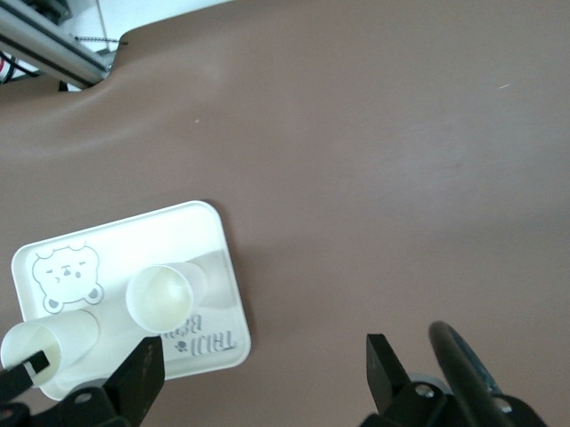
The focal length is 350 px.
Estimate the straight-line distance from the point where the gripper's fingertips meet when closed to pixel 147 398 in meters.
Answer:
0.055

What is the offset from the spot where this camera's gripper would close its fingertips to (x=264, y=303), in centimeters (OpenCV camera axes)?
(-1.9, 5.6, 28.3)

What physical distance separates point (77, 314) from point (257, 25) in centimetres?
44.8

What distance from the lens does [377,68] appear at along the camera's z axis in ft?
1.399

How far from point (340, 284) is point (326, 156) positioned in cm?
16.3

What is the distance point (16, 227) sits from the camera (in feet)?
1.595

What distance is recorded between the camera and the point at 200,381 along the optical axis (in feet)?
1.501

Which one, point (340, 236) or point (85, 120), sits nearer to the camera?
point (340, 236)

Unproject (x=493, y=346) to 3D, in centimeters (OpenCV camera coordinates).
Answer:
(25.0, 16.0, 41.3)

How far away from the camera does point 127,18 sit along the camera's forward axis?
466 mm

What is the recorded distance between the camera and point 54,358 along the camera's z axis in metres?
0.401

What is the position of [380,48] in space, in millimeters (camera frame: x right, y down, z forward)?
(116, -207, 426)

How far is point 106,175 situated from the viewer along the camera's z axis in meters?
0.470

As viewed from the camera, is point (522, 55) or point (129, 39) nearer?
point (522, 55)

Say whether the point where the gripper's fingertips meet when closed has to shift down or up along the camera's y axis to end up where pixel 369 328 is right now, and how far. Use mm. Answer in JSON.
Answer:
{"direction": "down", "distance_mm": 83}

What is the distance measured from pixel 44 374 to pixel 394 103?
0.521 meters

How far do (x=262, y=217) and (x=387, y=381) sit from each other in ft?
1.121

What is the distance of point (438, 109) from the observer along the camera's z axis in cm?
41.9

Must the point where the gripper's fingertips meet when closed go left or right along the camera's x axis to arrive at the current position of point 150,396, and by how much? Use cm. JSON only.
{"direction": "left", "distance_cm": 4.3}

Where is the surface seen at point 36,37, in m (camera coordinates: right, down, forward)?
(-0.271, -0.192, 0.369)

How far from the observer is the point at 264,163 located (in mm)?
445

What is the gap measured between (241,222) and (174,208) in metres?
0.091

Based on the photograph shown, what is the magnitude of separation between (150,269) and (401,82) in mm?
377

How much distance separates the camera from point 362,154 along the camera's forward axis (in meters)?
0.430

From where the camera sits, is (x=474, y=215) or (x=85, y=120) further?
(x=85, y=120)
